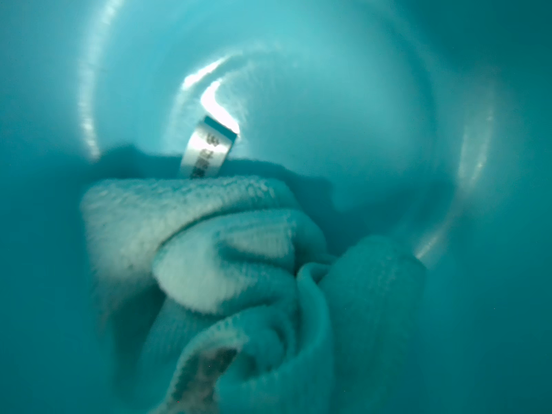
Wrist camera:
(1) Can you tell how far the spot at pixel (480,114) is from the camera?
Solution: 8.7 centimetres
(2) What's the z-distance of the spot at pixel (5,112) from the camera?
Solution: 6.8 centimetres
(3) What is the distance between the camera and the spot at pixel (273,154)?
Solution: 9.5 centimetres
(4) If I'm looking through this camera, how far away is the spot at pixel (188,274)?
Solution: 7.6 centimetres
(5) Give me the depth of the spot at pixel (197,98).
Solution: 8.7 centimetres
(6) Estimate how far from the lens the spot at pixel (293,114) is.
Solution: 8.9 centimetres
